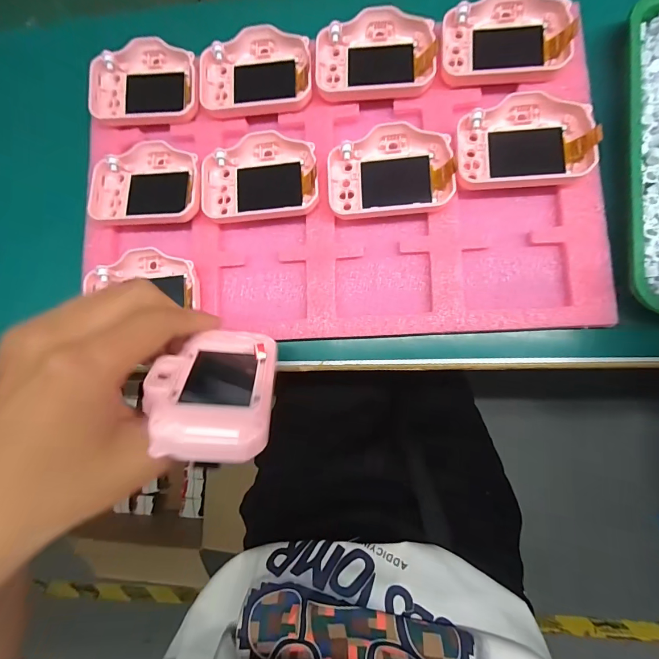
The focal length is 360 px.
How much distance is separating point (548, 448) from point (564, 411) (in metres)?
0.138

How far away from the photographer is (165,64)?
28.3 centimetres

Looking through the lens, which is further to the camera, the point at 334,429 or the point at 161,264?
the point at 334,429

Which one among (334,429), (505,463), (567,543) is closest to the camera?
(334,429)

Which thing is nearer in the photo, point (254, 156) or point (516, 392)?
point (254, 156)

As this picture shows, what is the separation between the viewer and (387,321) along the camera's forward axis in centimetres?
24.2

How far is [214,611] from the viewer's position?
0.332 m

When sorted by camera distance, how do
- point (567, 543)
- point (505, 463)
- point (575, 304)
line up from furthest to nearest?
point (505, 463), point (567, 543), point (575, 304)

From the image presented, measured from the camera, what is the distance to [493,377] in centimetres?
124.9

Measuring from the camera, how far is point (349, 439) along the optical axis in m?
0.382

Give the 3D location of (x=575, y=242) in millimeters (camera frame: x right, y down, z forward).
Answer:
(161, -57, 234)

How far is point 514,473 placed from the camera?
1222 mm

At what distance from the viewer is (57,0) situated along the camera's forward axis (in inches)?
12.85

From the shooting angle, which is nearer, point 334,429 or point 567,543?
point 334,429

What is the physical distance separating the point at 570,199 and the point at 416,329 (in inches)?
5.27

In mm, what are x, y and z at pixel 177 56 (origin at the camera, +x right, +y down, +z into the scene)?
(-118, -213, 279)

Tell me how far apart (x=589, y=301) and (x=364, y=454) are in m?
0.248

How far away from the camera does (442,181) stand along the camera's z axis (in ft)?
0.789

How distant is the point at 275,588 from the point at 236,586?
0.189 ft

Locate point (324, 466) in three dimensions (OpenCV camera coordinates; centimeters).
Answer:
(-0.6, 14.4, 37.4)

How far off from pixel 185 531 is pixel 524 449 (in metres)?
1.077

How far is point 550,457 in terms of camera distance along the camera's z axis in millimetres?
1143

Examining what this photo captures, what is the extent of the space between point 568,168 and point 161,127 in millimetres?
298
